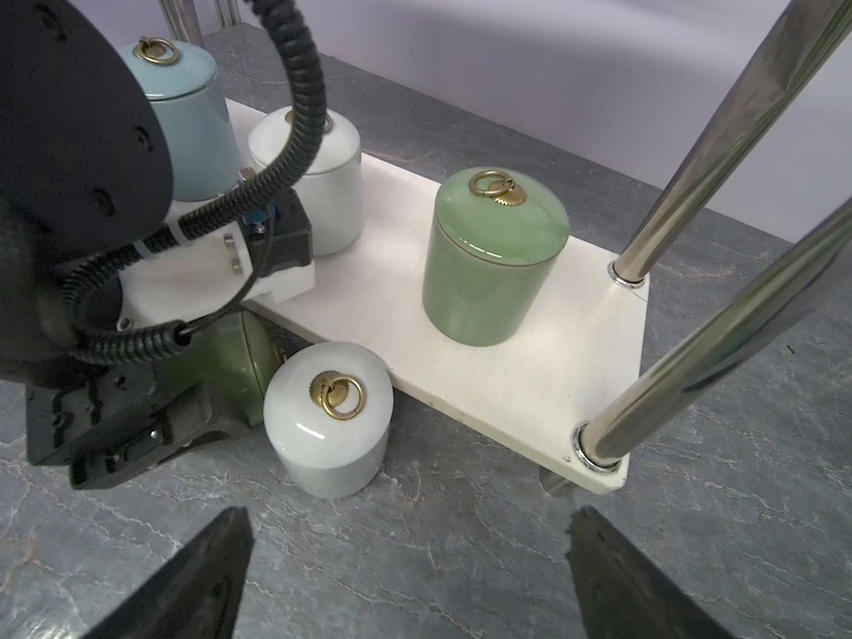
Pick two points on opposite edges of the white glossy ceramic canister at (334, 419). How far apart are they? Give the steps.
True size ≈ 7.2 cm
Edge pixels: (264, 407), (388, 429)
Size in the image = √((388 − 264)² + (429 − 407)²) = 126 px
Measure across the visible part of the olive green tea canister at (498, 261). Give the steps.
True size ≈ 7.2 cm
Edge pixels: (432, 226), (541, 285)
Size in the image = √((541 − 432)² + (285 − 226)²) = 124 px
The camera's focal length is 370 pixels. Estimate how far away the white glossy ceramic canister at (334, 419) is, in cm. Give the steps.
Depth = focal length × true size ÷ size in the image = 370 × 7.2 ÷ 126 = 21.1 cm
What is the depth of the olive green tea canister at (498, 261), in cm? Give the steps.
Depth = focal length × true size ÷ size in the image = 370 × 7.2 ÷ 124 = 21.5 cm
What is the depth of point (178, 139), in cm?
28.3
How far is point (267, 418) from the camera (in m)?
0.21
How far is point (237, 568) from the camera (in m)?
0.09
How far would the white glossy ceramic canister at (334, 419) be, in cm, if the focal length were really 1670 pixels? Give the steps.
Depth = focal length × true size ÷ size in the image = 1670 × 7.2 ÷ 126 = 95.4 cm
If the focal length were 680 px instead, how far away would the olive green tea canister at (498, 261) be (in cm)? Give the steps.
Depth = focal length × true size ÷ size in the image = 680 × 7.2 ÷ 124 = 39.5 cm
